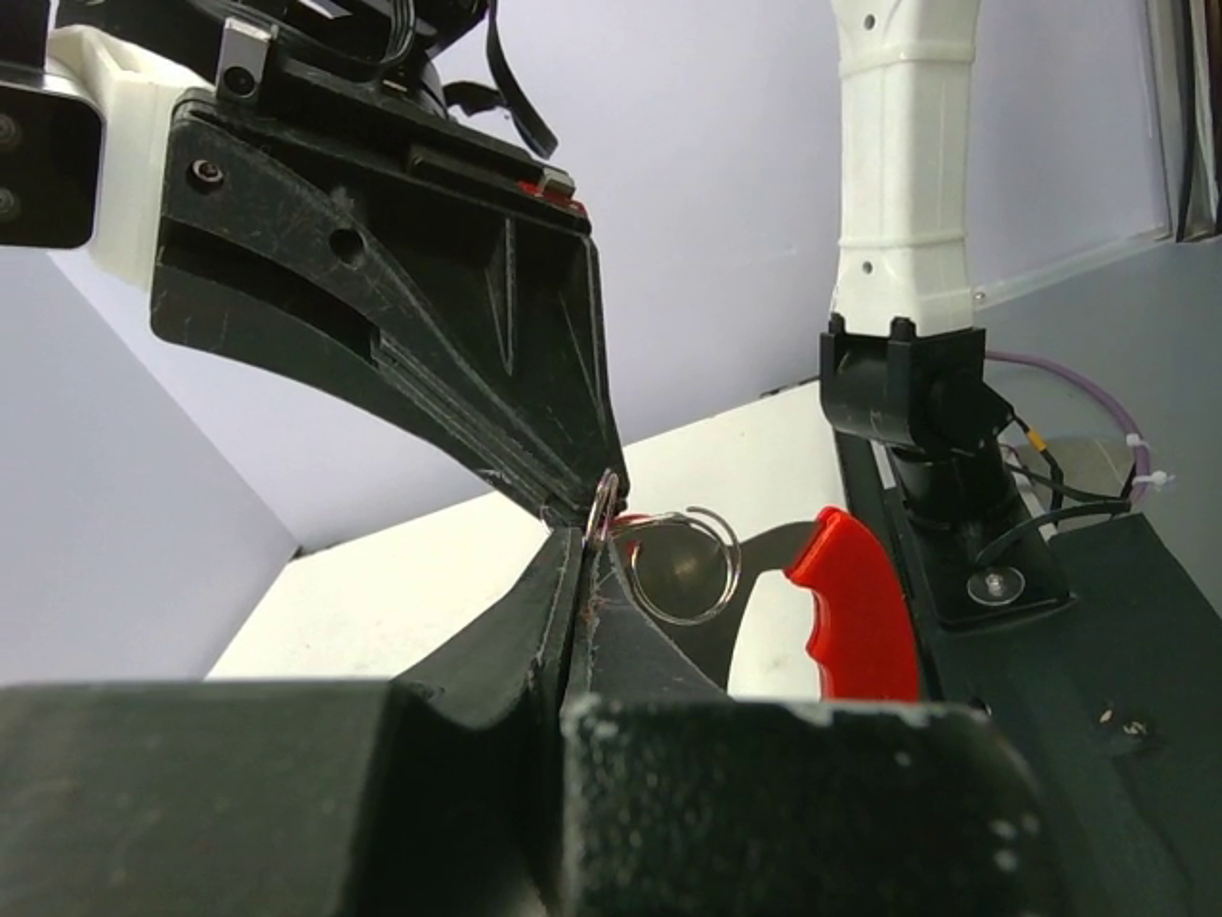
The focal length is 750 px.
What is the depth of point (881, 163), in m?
0.389
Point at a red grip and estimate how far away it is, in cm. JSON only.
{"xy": [863, 644], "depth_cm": 16.5}
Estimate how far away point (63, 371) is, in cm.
78.7
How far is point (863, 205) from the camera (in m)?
0.401
